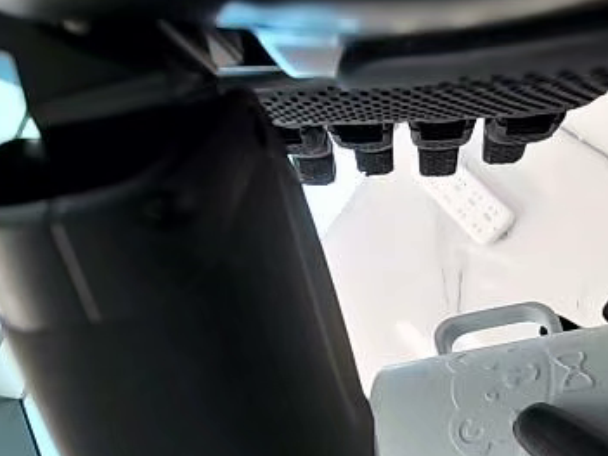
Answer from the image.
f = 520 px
distance from camera to the spot at <284, 248>? Answer in a sentence. Its depth is about 6.0cm.
Estimate the camera's range to the spot at <160, 174>. Answer in a sentence. The spot at <160, 174> sits about 5.2cm away.
Estimate the real-world distance between the spot at <515, 377> and the spot at <605, 401>. Tell me briefly. Just about 3.2cm.
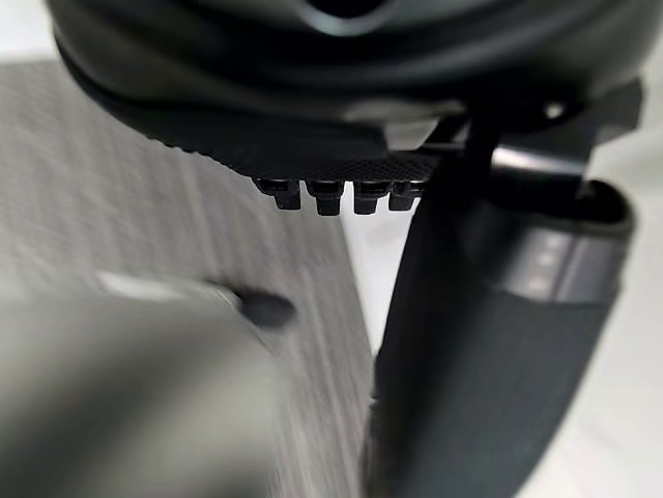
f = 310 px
distance from camera to the spot at <91, 321>? Answer in a sentence. Its depth is about 14.4cm.
Estimate the camera's range to the spot at <282, 19>. Answer in a sentence. The spot at <282, 19> sits about 3.8cm away.
Estimate the real-world distance between the spot at <155, 455> and the spot at <450, 411>. Tell me briefly. Just about 12.2cm.
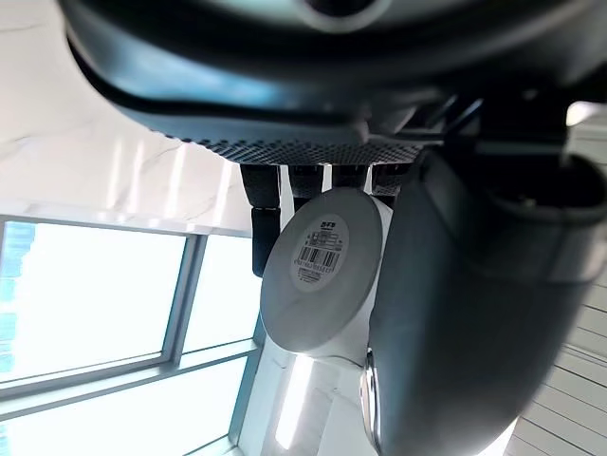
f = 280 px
distance from camera to the spot at <390, 249>? Answer in a sentence. Its depth is about 6.3cm.
Estimate the camera's range to the spot at <358, 362>. Answer in a sentence. The spot at <358, 362> sits about 8.6cm away.
Estimate the real-world distance between the spot at <358, 362> and the spot at <364, 275>. Tell me briefly. Just about 2.6cm.
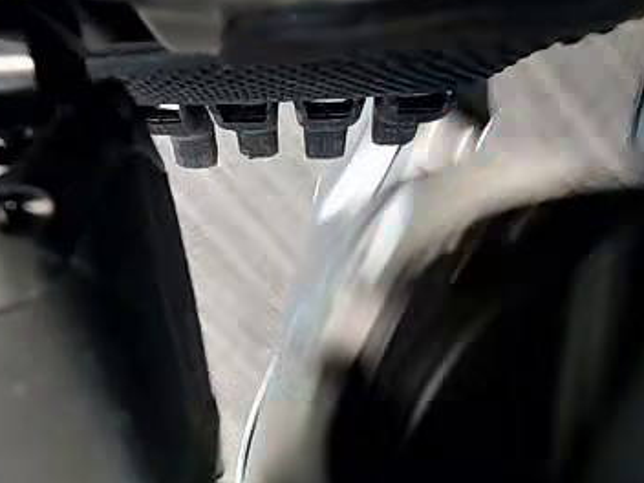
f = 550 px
distance from camera to the spot at <601, 189>? Answer in a sentence. Its depth is about 8.7cm.
Estimate the camera's range to the spot at <568, 189>. Answer in a sentence. The spot at <568, 189> sits about 9.2cm away.
Estimate the real-world distance between the spot at <568, 189> and the spot at <485, 337>. Tell me briefly. Just about 3.4cm.
